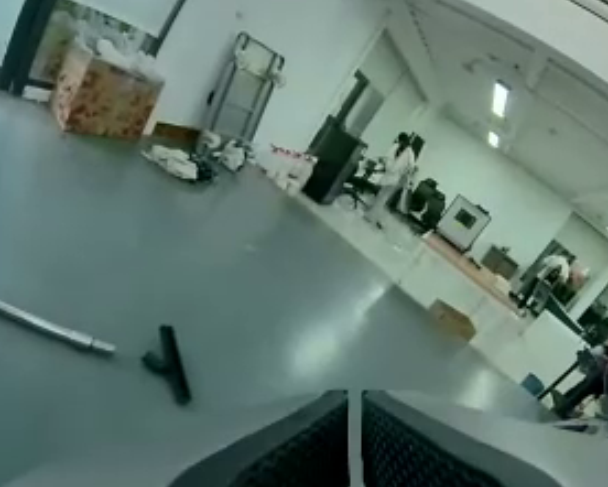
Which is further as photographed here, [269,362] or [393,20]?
[393,20]

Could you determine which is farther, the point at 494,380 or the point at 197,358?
the point at 494,380

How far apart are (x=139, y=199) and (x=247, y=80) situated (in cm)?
163.2

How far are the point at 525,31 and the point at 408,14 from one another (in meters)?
2.15

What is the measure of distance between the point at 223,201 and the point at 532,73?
3.19m

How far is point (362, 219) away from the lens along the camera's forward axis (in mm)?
5196

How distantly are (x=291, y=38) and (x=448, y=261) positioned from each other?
253.1cm

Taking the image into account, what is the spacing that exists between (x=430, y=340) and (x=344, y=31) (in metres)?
3.31

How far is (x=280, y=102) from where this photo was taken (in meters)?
3.42

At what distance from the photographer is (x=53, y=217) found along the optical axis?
1.24 meters

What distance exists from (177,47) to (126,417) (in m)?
2.46

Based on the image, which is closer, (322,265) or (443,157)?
(322,265)

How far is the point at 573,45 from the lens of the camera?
5.976 feet

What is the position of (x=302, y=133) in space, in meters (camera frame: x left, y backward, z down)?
(0.029, -4.110, -1.395)

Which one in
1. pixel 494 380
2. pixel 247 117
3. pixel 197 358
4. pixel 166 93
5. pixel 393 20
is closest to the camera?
pixel 197 358

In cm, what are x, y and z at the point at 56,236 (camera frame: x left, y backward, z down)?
(96.5, -116.9, -2.1)

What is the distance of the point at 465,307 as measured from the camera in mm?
3081

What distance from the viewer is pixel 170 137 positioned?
107.06 inches

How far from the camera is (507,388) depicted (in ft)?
6.92

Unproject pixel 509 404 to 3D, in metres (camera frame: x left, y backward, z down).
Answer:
(-1.389, -1.918, 1.131)

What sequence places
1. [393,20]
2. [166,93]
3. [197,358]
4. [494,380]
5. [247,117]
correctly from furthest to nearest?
[393,20]
[247,117]
[166,93]
[494,380]
[197,358]

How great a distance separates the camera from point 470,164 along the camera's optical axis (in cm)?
625.5

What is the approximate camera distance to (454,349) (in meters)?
2.25
